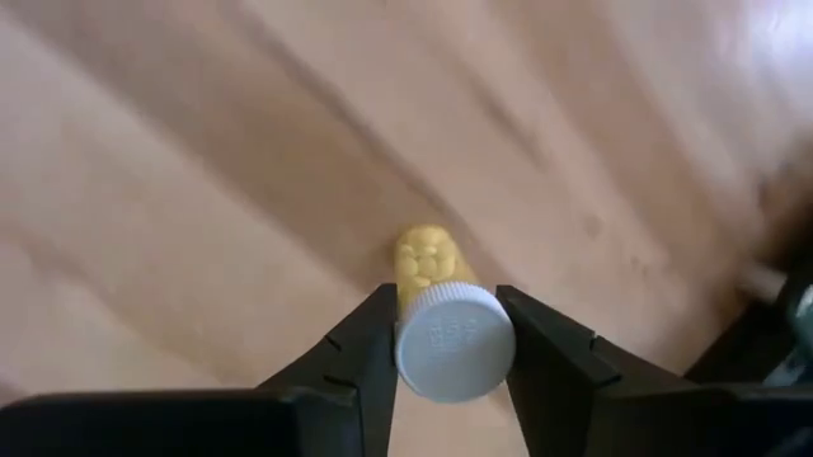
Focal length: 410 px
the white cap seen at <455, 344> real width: 2.5 centimeters.
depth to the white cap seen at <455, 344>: 8.4 centimeters.
